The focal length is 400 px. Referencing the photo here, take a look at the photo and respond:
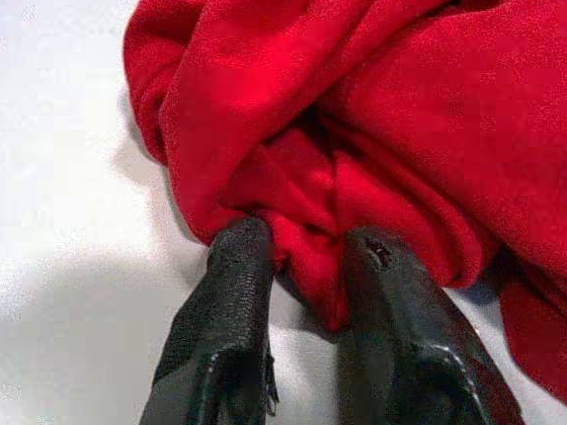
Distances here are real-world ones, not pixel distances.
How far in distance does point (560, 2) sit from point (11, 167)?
0.15m

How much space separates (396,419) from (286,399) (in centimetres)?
3.6

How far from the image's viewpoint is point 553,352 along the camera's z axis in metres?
0.10

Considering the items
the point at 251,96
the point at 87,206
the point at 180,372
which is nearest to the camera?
the point at 180,372

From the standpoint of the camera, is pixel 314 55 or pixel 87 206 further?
pixel 87 206

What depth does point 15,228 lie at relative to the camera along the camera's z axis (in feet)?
0.35

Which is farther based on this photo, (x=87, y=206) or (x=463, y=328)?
(x=87, y=206)

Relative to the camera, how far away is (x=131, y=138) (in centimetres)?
13.7

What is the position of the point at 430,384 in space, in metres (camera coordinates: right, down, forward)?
(0.022, 0.026, 0.061)

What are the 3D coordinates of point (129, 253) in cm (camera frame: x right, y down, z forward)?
(-4.2, 1.1, 10.9)

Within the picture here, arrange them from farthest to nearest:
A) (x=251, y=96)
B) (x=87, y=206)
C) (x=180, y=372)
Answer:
(x=87, y=206) > (x=251, y=96) > (x=180, y=372)

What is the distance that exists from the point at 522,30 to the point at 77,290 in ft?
0.39

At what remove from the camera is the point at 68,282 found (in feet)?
0.33

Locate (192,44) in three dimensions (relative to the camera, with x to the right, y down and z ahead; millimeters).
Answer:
(-20, -37, 88)

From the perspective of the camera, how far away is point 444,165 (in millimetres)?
87

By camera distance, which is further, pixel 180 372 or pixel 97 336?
pixel 97 336

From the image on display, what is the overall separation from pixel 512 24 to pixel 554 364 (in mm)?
79

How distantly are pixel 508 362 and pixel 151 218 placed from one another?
0.341 feet

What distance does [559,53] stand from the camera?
3.27 inches

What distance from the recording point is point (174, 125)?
0.10 metres

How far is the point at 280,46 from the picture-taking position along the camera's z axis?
0.09 m

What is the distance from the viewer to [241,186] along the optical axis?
100mm

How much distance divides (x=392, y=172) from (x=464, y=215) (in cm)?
1.9
